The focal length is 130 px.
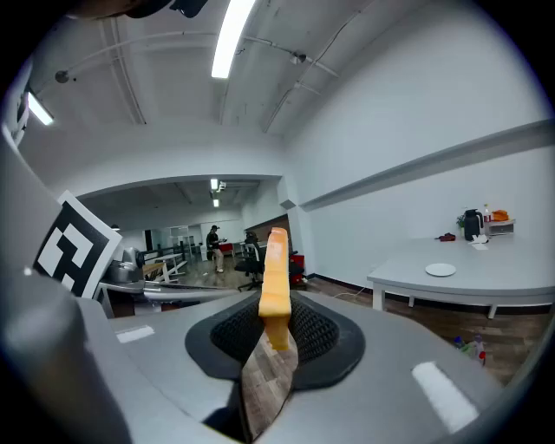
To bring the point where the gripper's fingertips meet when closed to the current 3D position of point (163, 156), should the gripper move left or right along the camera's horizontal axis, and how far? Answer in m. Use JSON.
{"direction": "left", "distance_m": 1.761}

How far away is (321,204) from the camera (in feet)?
6.68

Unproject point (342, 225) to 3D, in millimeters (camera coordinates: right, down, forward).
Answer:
(901, 30, 1718)

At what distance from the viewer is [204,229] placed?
5359mm

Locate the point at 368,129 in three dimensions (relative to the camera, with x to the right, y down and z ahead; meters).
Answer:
(0.967, -1.006, 1.070)

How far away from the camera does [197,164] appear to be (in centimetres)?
175.5

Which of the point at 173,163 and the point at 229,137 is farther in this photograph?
the point at 229,137

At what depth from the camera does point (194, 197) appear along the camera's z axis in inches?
190.56

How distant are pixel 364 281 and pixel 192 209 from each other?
6.34 metres

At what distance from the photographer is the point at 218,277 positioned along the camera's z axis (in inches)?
119.74

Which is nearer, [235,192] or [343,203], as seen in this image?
[343,203]

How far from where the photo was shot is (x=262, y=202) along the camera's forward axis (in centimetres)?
398.8

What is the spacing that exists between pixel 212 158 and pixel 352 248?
98.73 inches

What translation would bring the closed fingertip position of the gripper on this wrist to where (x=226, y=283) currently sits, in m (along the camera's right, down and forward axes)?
(-1.154, 1.305, 2.582)

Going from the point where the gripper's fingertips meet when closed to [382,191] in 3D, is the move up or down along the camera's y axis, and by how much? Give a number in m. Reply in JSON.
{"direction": "up", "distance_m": 0.399}

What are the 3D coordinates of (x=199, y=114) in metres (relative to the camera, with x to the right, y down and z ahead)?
(-1.338, -1.839, 1.628)

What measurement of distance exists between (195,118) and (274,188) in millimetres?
2248

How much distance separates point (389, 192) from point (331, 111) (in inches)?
51.76

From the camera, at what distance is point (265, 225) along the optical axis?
4.07 m

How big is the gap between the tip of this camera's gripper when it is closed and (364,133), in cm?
173.2

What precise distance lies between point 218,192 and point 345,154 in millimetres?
4039

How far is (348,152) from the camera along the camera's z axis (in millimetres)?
1352

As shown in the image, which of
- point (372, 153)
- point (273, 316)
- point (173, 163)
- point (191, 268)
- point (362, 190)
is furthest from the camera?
point (191, 268)

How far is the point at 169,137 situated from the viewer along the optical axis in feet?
5.01

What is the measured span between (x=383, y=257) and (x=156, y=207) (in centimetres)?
741.3

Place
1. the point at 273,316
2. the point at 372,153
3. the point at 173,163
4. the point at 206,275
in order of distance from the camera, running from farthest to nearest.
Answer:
1. the point at 206,275
2. the point at 173,163
3. the point at 372,153
4. the point at 273,316

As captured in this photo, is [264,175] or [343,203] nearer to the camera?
[343,203]
